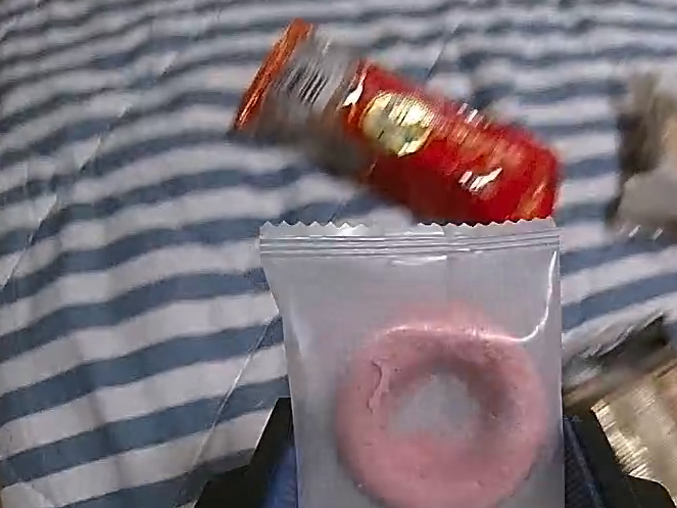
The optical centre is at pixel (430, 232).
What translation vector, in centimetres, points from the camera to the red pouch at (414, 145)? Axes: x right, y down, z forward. (-1.0, -5.1, 26.4)
